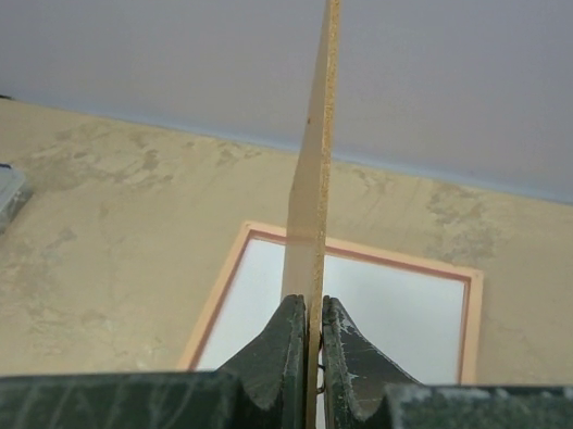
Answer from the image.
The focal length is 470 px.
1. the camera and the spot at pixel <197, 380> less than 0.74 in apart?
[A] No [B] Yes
A
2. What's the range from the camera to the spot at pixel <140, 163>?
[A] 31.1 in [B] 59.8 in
A
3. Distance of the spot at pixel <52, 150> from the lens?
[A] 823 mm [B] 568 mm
A
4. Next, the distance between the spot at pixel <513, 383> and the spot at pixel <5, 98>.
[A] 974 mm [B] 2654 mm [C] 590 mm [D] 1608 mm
A
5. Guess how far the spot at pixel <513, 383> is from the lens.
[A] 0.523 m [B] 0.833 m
A
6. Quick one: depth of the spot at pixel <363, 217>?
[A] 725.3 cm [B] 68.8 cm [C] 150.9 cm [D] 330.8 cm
B
